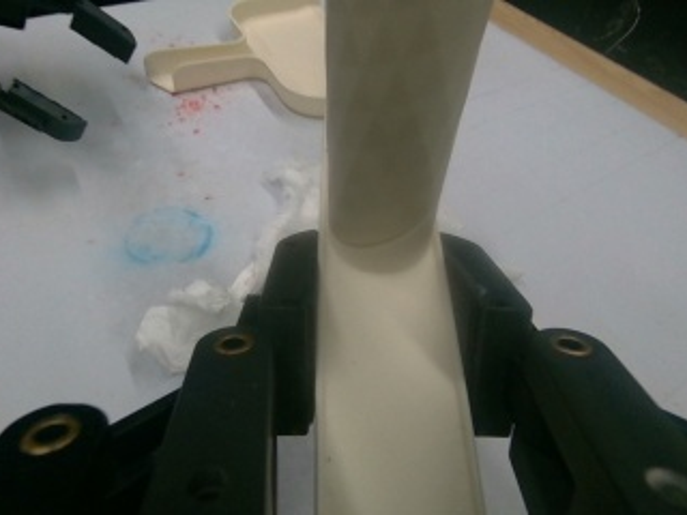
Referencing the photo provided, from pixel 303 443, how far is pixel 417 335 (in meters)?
0.136

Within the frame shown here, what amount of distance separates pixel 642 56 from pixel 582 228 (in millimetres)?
1781

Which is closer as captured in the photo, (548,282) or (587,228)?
(548,282)

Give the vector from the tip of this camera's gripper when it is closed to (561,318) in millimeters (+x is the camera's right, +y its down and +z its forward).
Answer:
(111, 27, 141)

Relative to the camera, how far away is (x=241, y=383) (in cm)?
6.3

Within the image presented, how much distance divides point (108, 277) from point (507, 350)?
22.4cm

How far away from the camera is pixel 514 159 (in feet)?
1.111

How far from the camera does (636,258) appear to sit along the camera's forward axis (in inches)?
11.35

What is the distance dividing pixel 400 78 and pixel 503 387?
54 mm

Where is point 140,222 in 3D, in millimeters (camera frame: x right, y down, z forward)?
(-118, -21, 270)

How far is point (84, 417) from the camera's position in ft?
0.200

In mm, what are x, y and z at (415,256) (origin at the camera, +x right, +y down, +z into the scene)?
(15, 0, 96)

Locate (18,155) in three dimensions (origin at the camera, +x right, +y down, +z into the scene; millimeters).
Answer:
(-210, -66, 295)

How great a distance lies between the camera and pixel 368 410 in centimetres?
7.6

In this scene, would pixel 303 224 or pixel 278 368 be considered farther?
pixel 303 224

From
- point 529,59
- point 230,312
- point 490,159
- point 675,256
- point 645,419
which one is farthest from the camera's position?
point 529,59

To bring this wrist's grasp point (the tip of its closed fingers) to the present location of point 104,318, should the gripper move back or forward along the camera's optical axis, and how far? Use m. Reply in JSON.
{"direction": "forward", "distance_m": 0.116}

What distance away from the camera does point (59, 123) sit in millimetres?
256

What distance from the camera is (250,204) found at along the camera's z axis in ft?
0.937

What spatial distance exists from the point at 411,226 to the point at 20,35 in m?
0.445

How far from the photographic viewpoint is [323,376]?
80mm

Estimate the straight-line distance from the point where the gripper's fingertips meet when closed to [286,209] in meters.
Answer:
0.183

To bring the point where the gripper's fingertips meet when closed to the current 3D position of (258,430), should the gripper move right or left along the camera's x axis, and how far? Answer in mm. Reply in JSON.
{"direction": "left", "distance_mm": 17}

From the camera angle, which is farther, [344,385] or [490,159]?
[490,159]

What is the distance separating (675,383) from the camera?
236 millimetres

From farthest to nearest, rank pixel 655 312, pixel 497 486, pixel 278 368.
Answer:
pixel 655 312, pixel 497 486, pixel 278 368

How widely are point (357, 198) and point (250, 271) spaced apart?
0.173 metres
